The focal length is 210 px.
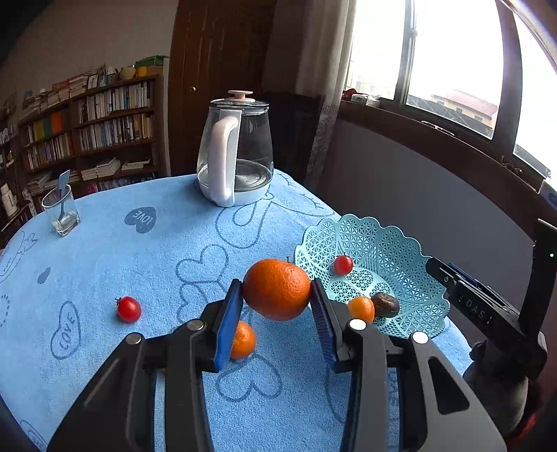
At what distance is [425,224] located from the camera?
0.629m

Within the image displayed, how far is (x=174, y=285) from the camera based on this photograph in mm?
235

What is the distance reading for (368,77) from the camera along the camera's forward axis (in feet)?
2.911

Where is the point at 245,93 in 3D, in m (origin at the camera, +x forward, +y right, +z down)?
(0.320, -0.054, -0.239)

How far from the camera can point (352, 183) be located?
100.1cm

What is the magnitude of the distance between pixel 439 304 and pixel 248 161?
36.6 centimetres

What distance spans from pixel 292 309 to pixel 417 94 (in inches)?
42.56

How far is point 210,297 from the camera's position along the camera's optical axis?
23.2cm

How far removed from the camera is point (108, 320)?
0.175 m

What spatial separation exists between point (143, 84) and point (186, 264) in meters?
1.677

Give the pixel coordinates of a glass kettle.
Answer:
[237, 156]

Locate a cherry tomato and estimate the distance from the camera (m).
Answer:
(343,264), 0.276 m

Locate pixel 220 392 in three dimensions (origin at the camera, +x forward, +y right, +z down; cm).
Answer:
(15.0, -5.1, 15.0)

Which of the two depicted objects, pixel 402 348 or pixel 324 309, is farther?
pixel 324 309

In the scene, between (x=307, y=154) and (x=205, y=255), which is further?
(x=307, y=154)

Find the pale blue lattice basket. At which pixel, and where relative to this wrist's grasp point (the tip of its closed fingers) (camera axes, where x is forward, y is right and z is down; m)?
(366, 226), offset (0.178, 0.138, -0.039)

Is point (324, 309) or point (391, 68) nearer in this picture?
point (324, 309)

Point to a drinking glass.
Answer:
[61,212]

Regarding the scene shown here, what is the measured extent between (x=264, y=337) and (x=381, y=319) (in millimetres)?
147

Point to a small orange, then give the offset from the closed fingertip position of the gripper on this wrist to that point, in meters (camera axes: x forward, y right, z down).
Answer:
(245, 339), offset (0.043, -0.027, 0.065)

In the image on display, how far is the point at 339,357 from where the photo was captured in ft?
0.209

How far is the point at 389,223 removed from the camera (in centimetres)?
79.6
